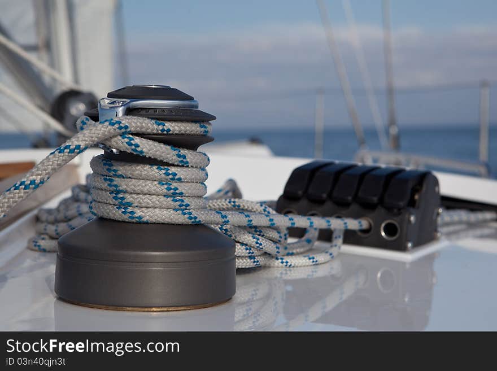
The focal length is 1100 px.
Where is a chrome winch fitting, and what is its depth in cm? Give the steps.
Location: (146, 245)
Edges: (141, 310), (156, 86)
Size in pixels = √((156 − 141)² + (310 − 86)²) = 225 px
Real size ≈ 16.5 cm
Distance from the camera = focal length × real size / size in pixels = 1100 × 16.5 / 225 = 80.7 cm
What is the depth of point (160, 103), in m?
0.825
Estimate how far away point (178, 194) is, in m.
0.835
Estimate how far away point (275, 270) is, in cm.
97.8
